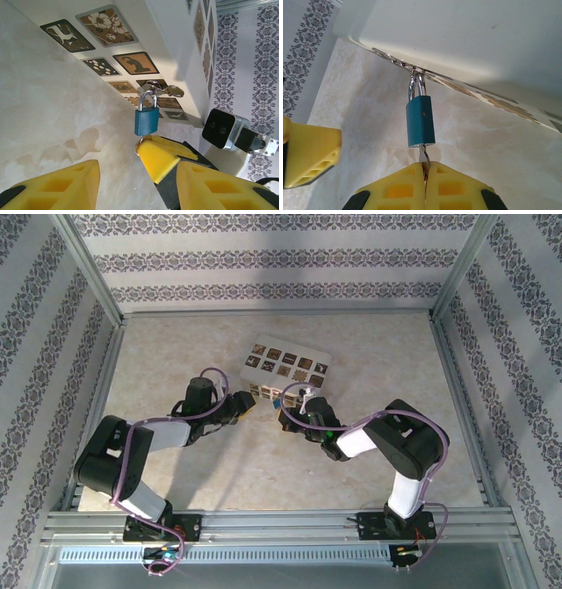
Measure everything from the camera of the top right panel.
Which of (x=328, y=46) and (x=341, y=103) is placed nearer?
(x=341, y=103)

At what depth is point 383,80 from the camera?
0.241 m

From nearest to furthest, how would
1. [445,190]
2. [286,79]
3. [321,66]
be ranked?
[445,190] → [286,79] → [321,66]

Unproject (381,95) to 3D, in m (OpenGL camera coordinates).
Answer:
(-0.056, 0.015, -0.232)

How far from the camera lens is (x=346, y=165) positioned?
0.806 feet

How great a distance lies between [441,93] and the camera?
0.154 metres

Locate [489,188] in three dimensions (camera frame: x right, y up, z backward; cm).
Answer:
(2.5, -3.1, -6.5)

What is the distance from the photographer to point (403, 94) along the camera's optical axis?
0.641 feet

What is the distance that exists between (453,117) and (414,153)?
0.050m

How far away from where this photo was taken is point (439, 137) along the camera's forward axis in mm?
140

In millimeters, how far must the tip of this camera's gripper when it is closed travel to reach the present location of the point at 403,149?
77

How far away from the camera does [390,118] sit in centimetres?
19.9

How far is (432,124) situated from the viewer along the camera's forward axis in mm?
87

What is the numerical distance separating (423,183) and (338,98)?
1.156 feet

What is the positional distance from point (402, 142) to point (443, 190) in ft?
0.343

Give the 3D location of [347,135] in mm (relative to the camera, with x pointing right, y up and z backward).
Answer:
(-120, -46, -273)

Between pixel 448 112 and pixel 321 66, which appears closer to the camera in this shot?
pixel 448 112

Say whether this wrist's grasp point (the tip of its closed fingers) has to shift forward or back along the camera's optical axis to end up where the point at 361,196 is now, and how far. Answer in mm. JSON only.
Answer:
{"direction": "back", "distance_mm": 33}

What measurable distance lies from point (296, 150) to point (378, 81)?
137 millimetres

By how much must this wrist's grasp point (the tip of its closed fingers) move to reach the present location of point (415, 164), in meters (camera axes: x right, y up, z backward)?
(-0.004, 0.006, 0.006)

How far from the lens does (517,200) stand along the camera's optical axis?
90 mm

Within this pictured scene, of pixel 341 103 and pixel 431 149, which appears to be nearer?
pixel 431 149

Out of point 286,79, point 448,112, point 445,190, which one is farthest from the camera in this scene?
point 286,79

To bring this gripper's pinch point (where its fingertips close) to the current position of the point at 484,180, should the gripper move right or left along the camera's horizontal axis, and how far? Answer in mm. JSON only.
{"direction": "right", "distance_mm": 37}

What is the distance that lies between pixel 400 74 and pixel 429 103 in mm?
133

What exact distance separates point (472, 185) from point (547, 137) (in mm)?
53

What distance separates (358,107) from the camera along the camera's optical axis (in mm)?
276
